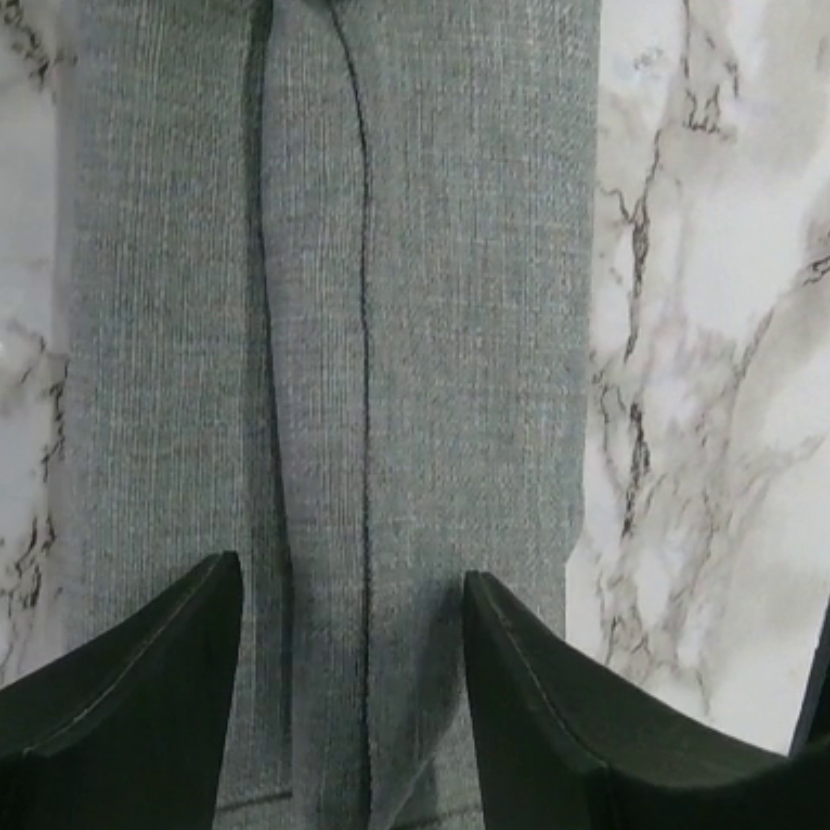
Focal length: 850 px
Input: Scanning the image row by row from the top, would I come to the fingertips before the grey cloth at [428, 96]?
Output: No.
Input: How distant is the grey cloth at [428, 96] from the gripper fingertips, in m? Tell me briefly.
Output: The gap from the gripper tips to the grey cloth at [428, 96] is around 0.086 m.
